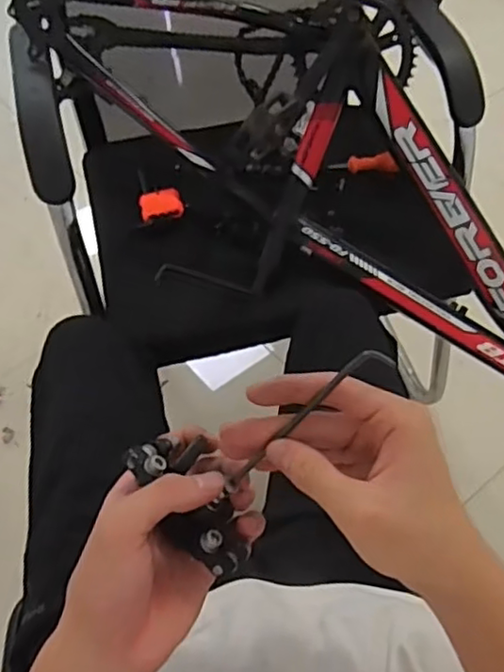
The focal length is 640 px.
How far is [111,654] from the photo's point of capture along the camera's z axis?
315mm

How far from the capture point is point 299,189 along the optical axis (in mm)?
798

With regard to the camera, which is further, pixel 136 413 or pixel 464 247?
pixel 464 247

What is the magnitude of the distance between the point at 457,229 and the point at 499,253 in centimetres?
5.8

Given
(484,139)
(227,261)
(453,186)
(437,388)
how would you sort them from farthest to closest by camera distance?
(484,139) > (437,388) > (227,261) > (453,186)

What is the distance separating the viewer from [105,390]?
65.8 cm

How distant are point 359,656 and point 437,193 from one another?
0.549 m

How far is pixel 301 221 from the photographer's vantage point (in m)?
0.797

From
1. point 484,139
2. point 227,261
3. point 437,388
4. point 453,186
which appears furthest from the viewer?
point 484,139

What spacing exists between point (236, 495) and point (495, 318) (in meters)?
0.543

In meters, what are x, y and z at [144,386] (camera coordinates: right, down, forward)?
(-0.116, 0.056, 0.709)

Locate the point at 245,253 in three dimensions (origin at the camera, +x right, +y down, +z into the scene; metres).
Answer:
(-0.008, -0.110, 0.871)

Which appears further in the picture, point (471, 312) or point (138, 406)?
point (471, 312)

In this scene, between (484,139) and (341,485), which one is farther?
(484,139)

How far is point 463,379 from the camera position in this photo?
1196 millimetres

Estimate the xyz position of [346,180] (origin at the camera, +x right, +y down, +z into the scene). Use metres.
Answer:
(0.137, -0.223, 0.935)

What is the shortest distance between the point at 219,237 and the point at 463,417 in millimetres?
617

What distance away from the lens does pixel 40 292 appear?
141.2 cm

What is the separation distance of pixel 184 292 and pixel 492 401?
0.672 meters

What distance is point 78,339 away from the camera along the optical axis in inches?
26.74

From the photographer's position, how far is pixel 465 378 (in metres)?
1.194

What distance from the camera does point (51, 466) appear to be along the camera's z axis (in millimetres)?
598

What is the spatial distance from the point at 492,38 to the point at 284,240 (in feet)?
5.350
